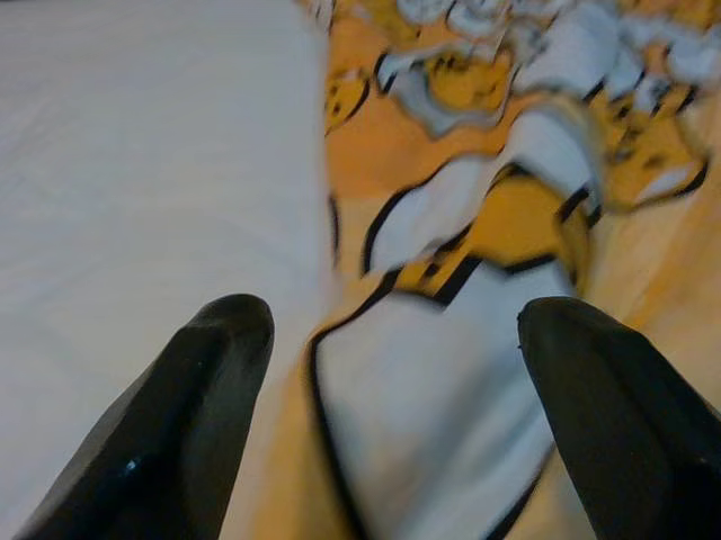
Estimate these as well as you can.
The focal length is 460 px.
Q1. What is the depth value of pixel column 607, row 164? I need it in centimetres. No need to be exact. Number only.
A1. 28

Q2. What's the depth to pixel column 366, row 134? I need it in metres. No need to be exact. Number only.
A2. 0.34

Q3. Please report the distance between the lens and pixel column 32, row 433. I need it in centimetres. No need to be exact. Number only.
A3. 20

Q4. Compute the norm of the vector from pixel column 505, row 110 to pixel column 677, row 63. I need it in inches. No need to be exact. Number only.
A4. 8

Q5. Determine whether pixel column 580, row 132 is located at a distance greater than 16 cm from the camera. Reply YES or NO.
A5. YES

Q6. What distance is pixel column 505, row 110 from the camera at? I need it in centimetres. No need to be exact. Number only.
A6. 33

